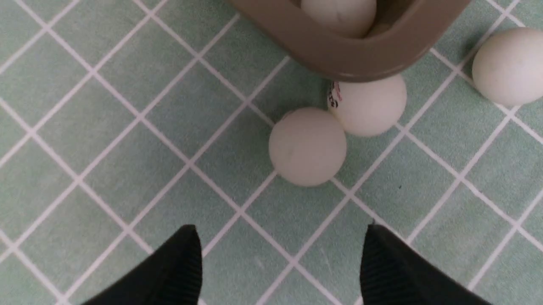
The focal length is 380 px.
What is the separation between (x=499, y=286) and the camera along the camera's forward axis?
208 millimetres

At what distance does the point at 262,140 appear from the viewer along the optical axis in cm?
22.4

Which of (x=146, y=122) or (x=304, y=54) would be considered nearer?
(x=304, y=54)

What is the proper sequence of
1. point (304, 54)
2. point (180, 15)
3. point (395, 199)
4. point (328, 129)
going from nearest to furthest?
point (304, 54)
point (328, 129)
point (395, 199)
point (180, 15)

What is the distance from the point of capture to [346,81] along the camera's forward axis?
140mm

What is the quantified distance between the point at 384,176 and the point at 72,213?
0.178m

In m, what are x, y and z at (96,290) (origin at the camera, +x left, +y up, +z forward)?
(0.097, -0.073, 0.211)

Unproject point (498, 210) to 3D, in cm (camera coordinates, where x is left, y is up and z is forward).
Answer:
(-12.5, -2.9, 21.5)

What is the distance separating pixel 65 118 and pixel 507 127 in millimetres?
258

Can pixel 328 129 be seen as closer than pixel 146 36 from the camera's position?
Yes

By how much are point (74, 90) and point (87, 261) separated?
101 mm

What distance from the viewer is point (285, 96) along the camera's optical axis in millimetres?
228

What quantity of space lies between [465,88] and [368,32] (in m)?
0.073

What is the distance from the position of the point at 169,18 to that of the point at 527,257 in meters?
0.249

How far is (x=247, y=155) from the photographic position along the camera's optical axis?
0.222 meters

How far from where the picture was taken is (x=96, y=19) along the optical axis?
0.238m

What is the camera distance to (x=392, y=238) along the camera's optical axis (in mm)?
103

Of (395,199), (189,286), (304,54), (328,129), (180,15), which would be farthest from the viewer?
(180,15)

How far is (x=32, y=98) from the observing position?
0.231 m

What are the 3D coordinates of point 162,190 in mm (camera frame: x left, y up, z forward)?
(63, -19, 220)

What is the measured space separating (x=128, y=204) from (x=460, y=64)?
21.1cm

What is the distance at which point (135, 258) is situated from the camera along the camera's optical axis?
0.700 feet
